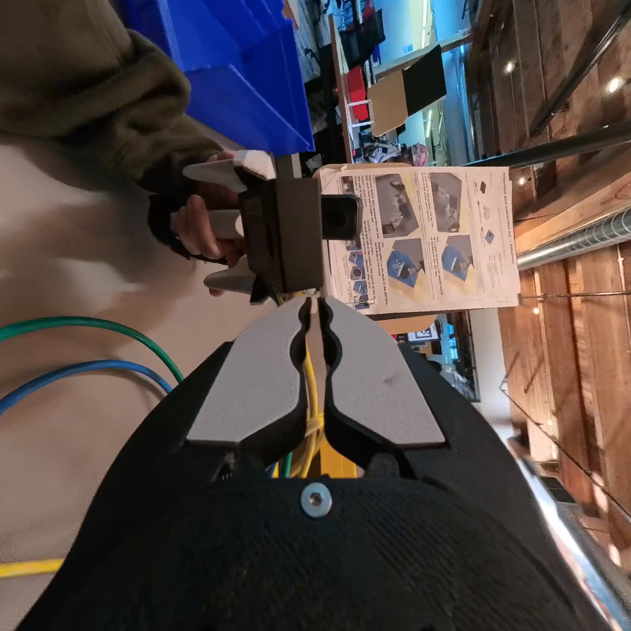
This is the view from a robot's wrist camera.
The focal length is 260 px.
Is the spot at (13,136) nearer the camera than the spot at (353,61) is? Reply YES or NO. YES
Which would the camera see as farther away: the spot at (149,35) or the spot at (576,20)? The spot at (576,20)
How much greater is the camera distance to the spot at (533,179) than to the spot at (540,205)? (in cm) 93 cm
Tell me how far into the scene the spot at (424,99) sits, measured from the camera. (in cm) 162 cm
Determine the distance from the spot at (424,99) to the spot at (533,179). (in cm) 457 cm
